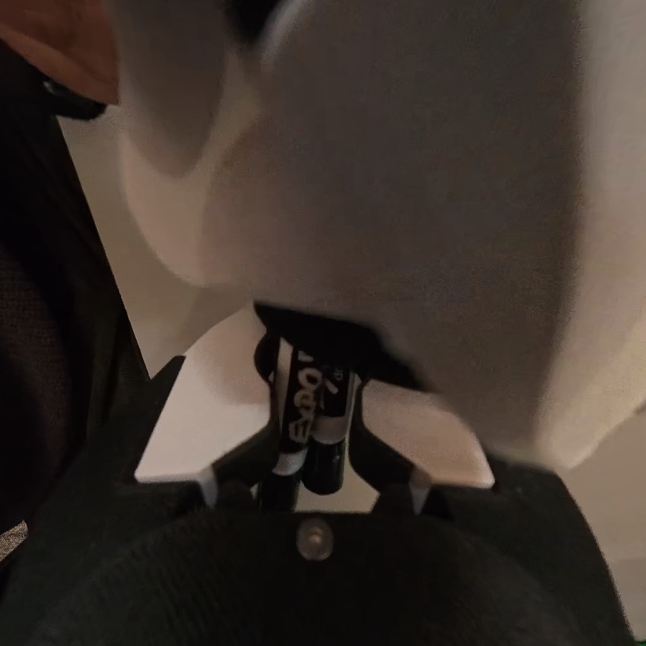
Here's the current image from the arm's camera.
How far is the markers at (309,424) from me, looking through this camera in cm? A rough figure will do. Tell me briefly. Maybe 11 cm.
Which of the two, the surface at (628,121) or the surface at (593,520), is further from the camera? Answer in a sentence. The surface at (593,520) is further.
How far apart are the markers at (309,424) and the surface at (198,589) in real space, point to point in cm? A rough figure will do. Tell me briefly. Roughly 7 cm.
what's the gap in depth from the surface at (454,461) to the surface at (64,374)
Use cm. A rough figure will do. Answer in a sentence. Depth difference is 16 cm.
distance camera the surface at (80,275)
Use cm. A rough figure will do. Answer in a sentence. Its depth is about 25 cm.
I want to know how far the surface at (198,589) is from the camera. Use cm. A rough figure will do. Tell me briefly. 4 cm, roughly.
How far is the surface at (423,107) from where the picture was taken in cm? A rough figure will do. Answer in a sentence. That's 3 cm.
